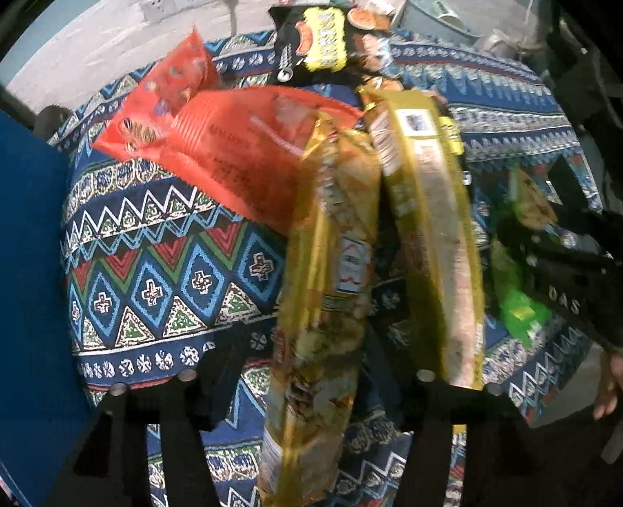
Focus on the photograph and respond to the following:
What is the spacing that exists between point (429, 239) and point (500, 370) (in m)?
0.13

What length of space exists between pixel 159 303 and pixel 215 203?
70 millimetres

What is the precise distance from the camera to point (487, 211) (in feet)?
0.56

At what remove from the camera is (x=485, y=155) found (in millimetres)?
178

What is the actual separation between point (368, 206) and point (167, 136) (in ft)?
0.35

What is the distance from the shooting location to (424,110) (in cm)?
10.8

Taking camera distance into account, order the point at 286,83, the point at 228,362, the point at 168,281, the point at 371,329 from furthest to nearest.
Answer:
the point at 286,83, the point at 168,281, the point at 371,329, the point at 228,362

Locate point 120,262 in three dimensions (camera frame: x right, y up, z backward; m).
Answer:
(-0.119, -0.005, -0.123)

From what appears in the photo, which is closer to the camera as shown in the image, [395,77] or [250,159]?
[250,159]

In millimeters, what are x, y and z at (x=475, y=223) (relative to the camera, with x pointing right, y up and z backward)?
(130, 24, -166)

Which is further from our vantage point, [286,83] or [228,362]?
[286,83]

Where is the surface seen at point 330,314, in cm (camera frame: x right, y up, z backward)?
(0.8, -2.4, -9.8)

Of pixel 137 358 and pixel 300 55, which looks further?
pixel 300 55

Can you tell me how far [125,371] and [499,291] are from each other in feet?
0.84

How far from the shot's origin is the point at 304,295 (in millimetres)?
96

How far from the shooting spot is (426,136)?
0.11 metres

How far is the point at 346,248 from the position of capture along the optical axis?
10.4 centimetres

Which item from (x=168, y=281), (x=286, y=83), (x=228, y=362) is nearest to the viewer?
(x=228, y=362)

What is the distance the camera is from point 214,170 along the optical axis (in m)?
0.11

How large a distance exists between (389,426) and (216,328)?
0.12 m

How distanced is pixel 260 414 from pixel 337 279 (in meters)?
0.10

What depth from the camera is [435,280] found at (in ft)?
0.35

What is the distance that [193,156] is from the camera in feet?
0.35
